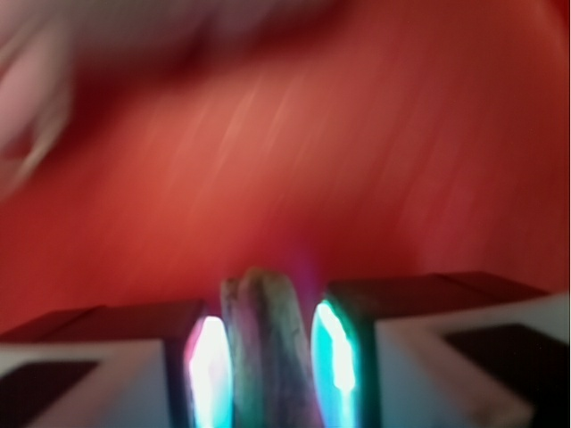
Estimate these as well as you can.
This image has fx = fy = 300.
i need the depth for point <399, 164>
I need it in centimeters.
7.0
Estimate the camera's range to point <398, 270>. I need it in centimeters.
7.1
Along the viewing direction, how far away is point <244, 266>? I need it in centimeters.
7.2
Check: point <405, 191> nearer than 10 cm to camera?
Yes
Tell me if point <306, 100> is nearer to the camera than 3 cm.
No
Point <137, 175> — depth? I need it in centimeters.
7.1
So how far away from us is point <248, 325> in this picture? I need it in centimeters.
6.9
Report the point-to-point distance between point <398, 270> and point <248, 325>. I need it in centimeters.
3.9
